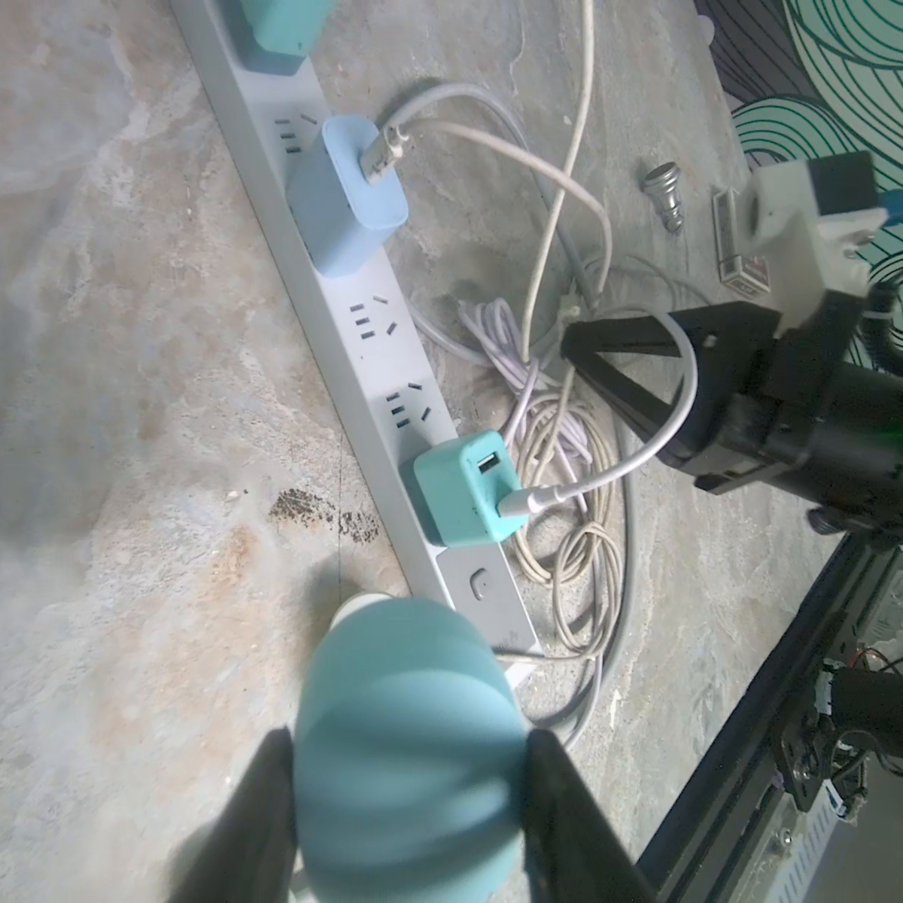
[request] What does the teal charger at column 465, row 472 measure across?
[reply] 1.6 inches
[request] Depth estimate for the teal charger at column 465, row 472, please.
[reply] 8.0 inches
